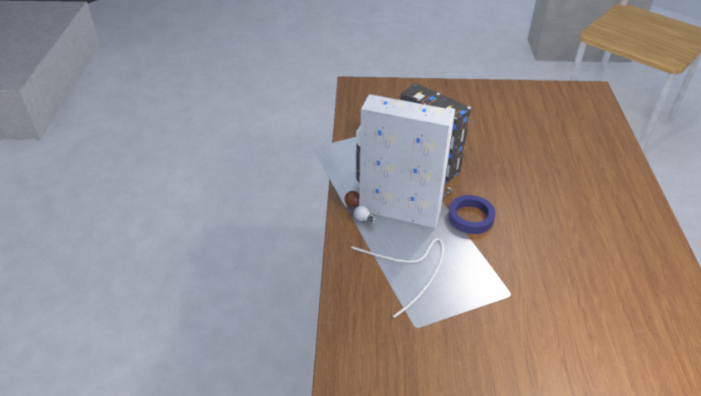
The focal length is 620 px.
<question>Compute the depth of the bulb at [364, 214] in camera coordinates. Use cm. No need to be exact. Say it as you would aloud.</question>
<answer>One hundred forty-three centimetres</answer>
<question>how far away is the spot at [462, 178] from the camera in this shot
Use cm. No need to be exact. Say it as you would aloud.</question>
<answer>One hundred fifty-six centimetres</answer>
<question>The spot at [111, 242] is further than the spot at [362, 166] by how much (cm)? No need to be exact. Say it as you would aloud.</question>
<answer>One hundred centimetres</answer>
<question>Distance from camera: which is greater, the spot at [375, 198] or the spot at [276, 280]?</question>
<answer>The spot at [276, 280]</answer>
